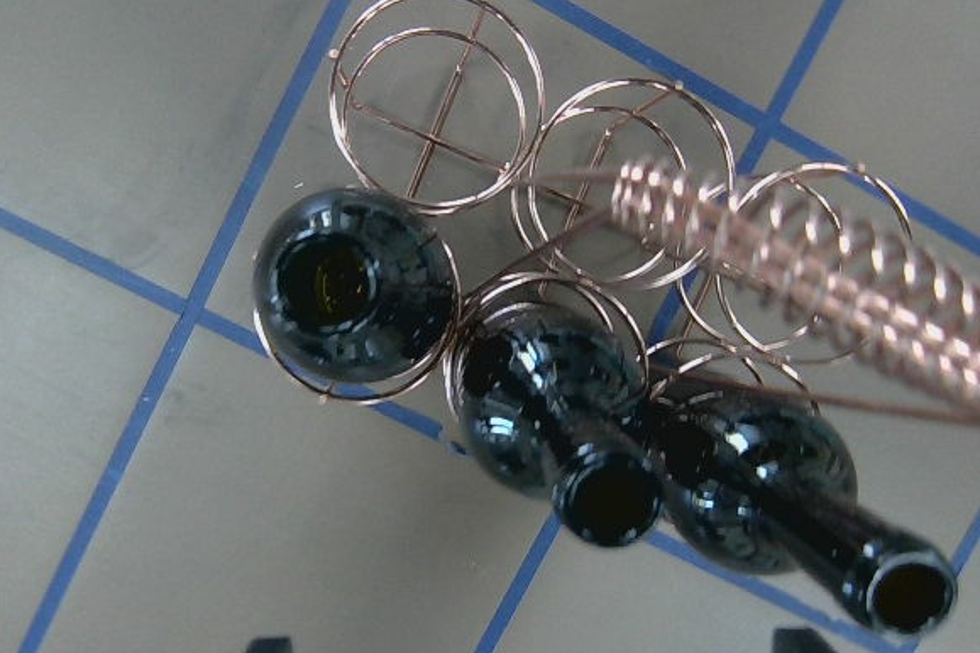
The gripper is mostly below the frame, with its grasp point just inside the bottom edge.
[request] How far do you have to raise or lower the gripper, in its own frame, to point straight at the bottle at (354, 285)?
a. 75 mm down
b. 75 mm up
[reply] b
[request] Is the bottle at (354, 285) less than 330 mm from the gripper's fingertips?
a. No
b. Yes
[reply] b
